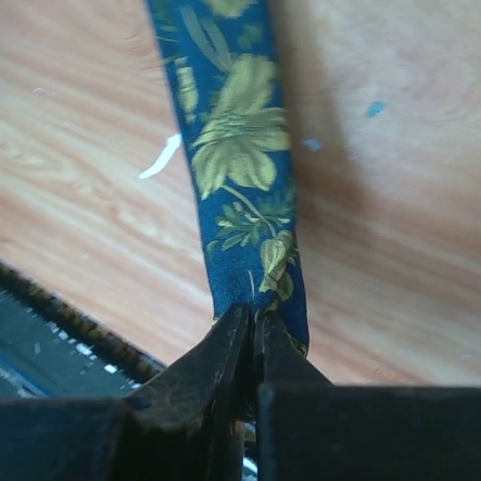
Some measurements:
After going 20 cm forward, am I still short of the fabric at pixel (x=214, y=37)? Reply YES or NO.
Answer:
NO
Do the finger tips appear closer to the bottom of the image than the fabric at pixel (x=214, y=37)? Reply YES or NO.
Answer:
YES
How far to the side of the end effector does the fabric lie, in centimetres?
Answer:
Left: 1.4 cm
